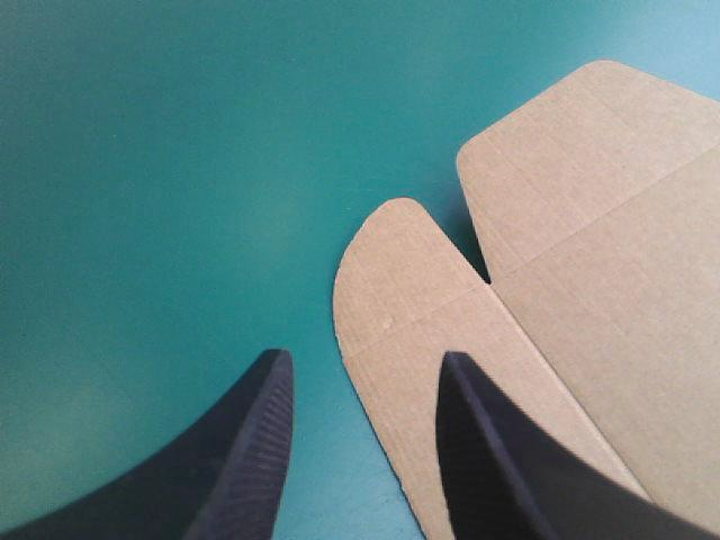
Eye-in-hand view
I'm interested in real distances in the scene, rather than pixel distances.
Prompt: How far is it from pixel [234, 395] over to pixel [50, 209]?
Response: 35.5 centimetres

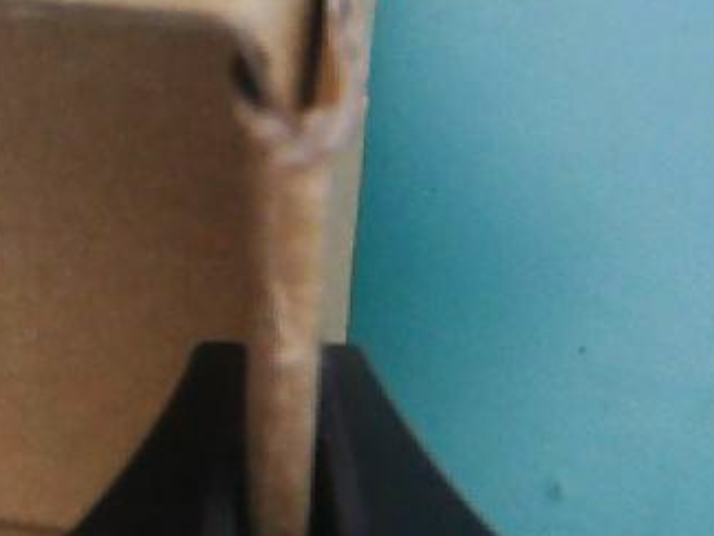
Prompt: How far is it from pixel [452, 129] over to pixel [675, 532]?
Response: 9.6 centimetres

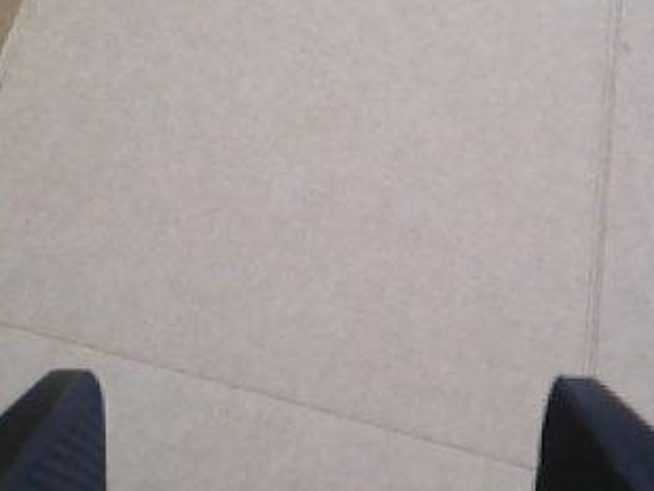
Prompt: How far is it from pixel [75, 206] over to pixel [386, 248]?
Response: 9.2 centimetres

